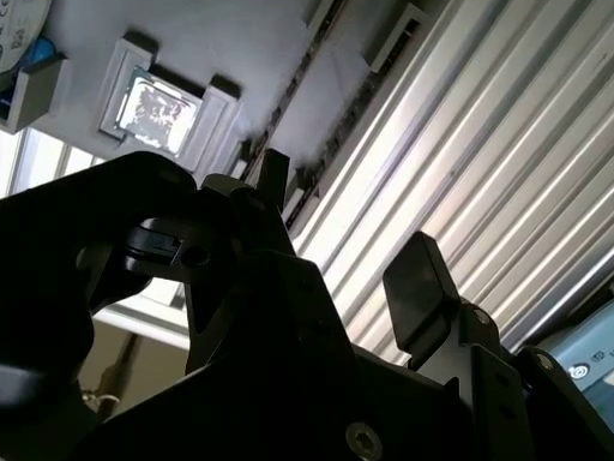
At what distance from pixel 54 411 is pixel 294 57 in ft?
0.723

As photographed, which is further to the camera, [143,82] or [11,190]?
[11,190]

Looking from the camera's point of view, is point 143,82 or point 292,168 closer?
point 143,82

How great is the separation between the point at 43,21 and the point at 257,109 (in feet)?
0.360

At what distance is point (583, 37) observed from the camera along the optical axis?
0.833ft

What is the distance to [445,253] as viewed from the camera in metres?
0.328

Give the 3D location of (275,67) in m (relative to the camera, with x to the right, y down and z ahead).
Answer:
(-0.017, -0.086, 0.253)

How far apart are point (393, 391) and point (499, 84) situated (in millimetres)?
236

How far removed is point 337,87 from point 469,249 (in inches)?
5.88

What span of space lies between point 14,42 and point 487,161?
0.849 feet

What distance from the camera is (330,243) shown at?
0.321 metres

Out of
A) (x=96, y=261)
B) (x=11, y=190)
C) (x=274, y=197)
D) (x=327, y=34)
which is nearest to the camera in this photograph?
(x=96, y=261)

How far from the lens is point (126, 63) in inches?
9.51

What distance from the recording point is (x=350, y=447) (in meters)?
0.060

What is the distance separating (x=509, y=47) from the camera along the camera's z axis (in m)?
0.256

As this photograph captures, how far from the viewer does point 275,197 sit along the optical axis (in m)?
0.127

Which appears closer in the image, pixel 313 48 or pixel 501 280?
pixel 313 48

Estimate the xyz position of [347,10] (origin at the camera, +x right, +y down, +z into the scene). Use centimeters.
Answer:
(1.9, -10.4, 22.3)

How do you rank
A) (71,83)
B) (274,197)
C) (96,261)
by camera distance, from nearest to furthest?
(96,261)
(274,197)
(71,83)

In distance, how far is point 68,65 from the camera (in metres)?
0.250

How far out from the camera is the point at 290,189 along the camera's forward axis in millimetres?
280

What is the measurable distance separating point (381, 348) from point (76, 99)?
0.274 m

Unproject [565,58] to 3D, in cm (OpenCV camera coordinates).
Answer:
(14.6, -9.7, 26.0)
